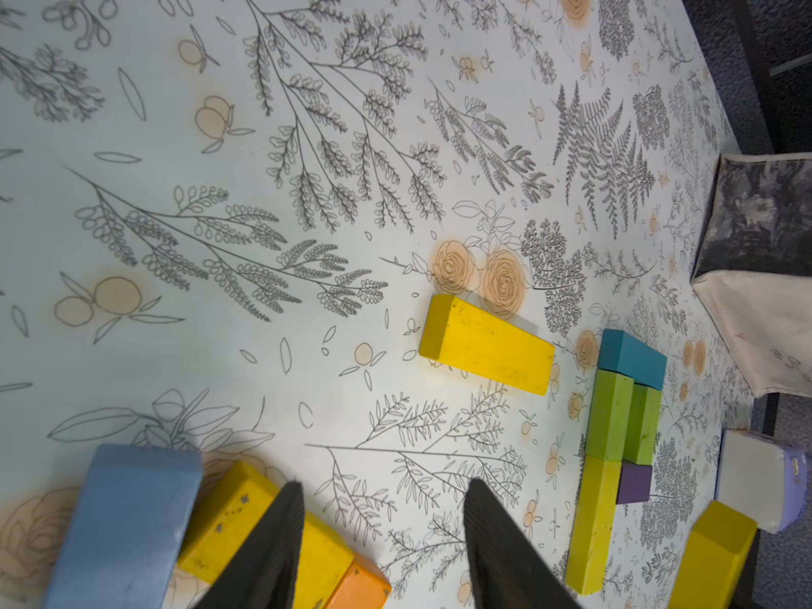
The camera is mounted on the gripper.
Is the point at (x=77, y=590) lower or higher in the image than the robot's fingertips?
lower

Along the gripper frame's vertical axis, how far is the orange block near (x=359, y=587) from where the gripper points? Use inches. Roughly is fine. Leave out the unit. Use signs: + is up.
-3

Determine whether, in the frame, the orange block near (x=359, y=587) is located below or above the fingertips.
below

